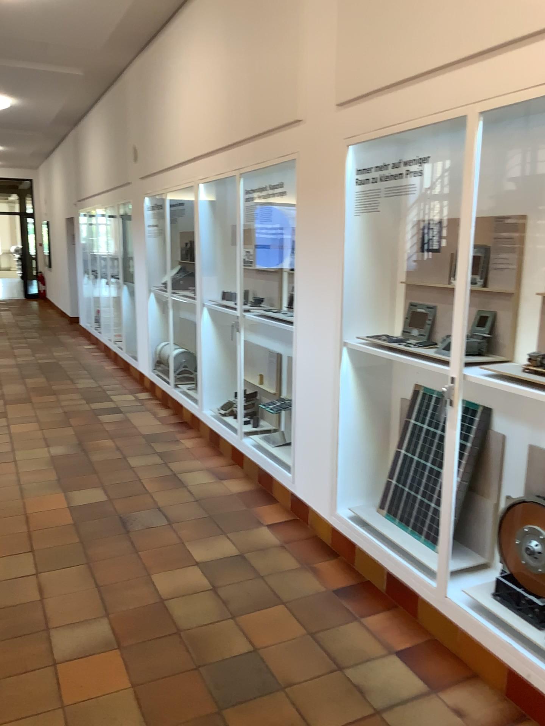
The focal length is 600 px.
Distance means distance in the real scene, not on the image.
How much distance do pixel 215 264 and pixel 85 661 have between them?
3.12 metres

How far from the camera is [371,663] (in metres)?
2.40

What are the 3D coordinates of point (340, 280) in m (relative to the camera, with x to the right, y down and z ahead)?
(0.36, -0.39, 3.16)

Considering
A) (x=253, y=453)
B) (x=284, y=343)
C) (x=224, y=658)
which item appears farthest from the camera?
(x=253, y=453)

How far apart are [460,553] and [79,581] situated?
5.98 feet

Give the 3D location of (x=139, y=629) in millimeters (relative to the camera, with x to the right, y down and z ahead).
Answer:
(-565, 1173, 2572)

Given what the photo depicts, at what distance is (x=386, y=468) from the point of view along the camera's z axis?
11.0 feet

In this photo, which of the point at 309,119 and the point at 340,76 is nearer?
the point at 340,76

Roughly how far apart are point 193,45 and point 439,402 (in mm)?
3630

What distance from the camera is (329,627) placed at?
2.62m

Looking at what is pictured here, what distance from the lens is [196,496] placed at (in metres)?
3.94

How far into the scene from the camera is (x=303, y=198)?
3275 mm

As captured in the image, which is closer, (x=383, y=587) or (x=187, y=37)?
(x=383, y=587)

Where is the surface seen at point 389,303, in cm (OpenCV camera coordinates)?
(64, -28, 327)

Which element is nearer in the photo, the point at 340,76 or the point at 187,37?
the point at 340,76

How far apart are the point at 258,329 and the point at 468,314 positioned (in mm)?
1876

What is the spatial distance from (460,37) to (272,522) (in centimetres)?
266

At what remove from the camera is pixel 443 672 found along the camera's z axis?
7.74 feet

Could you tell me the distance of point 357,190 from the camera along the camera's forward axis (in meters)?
3.15

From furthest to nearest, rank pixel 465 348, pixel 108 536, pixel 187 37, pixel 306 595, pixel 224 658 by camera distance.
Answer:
1. pixel 187 37
2. pixel 108 536
3. pixel 306 595
4. pixel 465 348
5. pixel 224 658

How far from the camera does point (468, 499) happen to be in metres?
2.82

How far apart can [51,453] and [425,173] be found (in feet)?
11.1

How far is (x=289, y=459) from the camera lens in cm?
390
